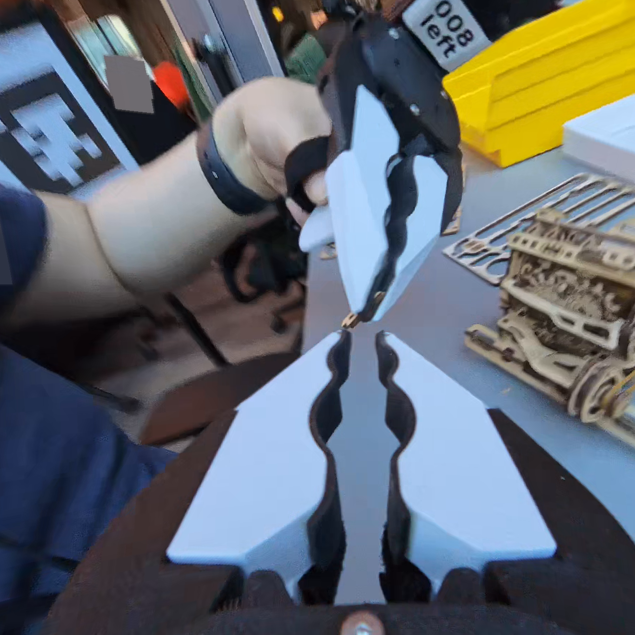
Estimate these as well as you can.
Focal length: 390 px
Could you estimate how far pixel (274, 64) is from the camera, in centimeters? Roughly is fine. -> Around 67 cm.
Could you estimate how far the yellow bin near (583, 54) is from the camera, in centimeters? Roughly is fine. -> Around 41 cm.
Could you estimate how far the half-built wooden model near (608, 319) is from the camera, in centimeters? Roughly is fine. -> Around 17 cm.
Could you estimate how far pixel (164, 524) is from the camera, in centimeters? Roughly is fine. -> Around 7 cm.
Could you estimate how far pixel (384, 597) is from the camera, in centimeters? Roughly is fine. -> Around 17 cm.
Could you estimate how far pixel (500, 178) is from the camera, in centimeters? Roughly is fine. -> Around 47 cm.
